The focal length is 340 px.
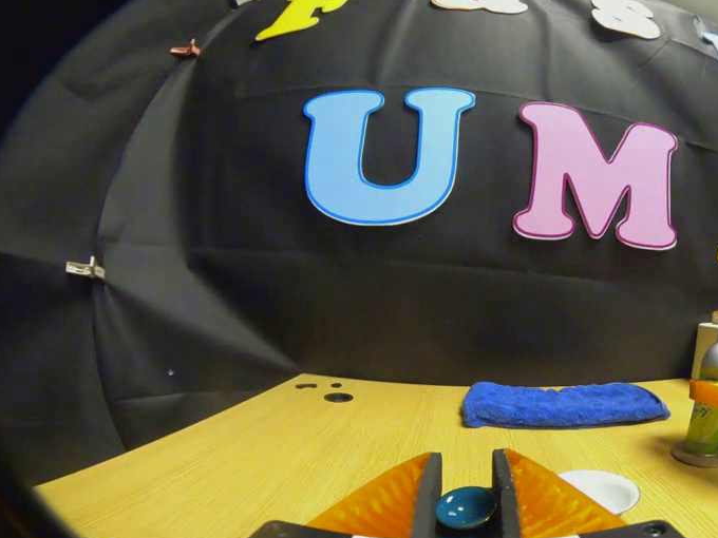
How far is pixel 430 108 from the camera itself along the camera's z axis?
1.942ft

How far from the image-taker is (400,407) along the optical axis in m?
0.551

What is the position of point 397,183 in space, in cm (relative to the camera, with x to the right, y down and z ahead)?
(6.4, -18.3, 61.5)

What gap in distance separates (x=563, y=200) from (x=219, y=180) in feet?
2.334

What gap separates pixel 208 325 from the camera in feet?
2.322

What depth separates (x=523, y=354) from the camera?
589 mm

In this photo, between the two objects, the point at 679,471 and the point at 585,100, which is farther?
the point at 585,100

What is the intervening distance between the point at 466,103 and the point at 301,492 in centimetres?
73.9

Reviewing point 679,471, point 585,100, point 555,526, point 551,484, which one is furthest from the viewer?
point 585,100

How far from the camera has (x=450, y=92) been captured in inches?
22.97

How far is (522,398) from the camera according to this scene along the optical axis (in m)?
0.493

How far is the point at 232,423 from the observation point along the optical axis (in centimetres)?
43.9

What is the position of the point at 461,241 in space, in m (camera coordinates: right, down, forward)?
(0.187, -0.061, 0.603)

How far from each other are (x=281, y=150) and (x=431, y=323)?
50.3 cm

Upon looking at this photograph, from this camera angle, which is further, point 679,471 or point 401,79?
point 401,79

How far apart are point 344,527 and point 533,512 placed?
5.9cm

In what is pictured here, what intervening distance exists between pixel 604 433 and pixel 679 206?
21.70 inches

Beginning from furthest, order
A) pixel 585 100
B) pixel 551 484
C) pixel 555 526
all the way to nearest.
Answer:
pixel 585 100
pixel 551 484
pixel 555 526

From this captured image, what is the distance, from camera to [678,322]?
46.7 cm

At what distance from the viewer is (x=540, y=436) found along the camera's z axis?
36.9cm

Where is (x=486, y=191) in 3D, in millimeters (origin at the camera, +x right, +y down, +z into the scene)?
(227, -169, 583)

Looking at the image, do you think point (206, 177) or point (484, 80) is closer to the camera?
point (484, 80)

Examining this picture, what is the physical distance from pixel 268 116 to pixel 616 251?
0.789 metres
